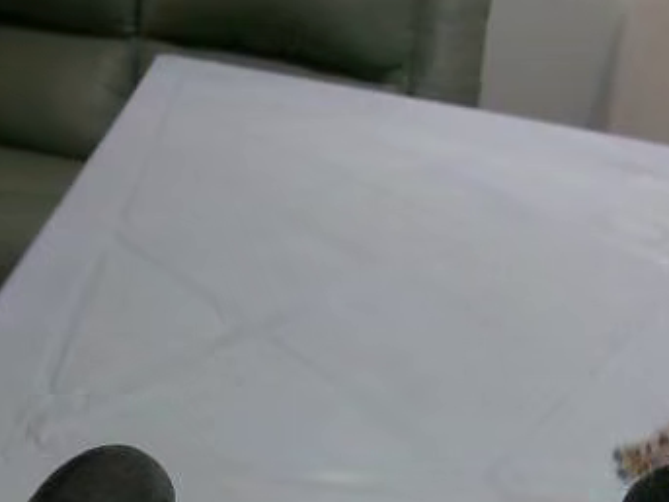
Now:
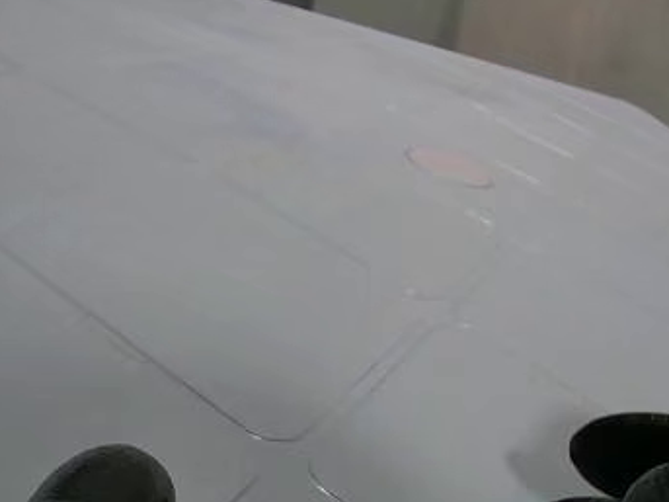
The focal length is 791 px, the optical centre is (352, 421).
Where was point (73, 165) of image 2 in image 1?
[411, 235]
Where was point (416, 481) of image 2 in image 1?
[646, 386]
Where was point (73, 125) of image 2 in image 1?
[397, 212]
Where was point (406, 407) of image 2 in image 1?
[633, 356]
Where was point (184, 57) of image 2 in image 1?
[435, 162]
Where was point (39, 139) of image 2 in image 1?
[386, 221]
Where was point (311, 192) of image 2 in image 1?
[546, 246]
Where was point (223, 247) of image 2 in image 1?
[509, 278]
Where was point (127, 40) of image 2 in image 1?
[396, 152]
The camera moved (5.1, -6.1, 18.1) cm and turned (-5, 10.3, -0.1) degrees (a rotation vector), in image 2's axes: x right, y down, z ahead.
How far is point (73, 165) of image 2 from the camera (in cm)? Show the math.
In image 1: (411, 235)
Lens distortion: small
Without the rotation = (411, 235) rotated by (5, -10.3, 0.1) degrees = (268, 160)
Parallax in x = 268 - 73 = 195 px
Pixels from centre = 268 - 352 = -84 px
Depth = (focal length * move right - pixels from centre * move ahead) / parallax = (791 * 5.1 - (-84) * 18.1) / 195 = (4034.1 - (-1520.4)) / 195 = 5554.5 / 195 = 28.5 cm
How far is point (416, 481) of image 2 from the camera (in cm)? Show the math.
In image 1: (646, 386)
Lens distortion: small
Without the rotation = (646, 386) rotated by (5, -10.3, 0.1) degrees = (494, 320)
Parallax in y = 320 - 481 = -161 px
Pixels from centre = 320 - 421 = -101 px
Depth = (focal length * move down - pixels from centre * move ahead) / parallax = (791 * (-6.1) - (-101) * 18.1) / (-161) = (-4825.1 - (-1828.1)) / (-161) = -2997 / (-161) = 18.6 cm
